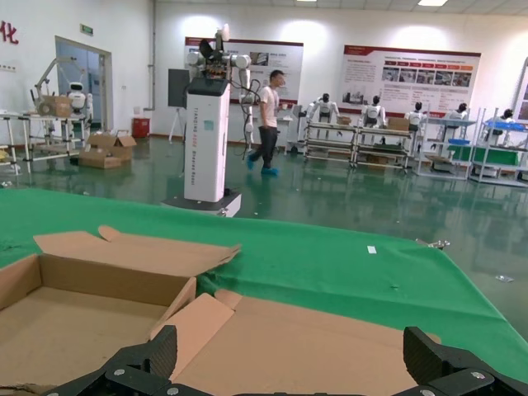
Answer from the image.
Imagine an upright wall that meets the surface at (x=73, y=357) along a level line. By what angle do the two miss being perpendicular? 0°
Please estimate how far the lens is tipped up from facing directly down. 76°
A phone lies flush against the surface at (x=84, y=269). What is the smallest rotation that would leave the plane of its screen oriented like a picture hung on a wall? 7°
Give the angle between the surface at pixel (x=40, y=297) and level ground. 1°
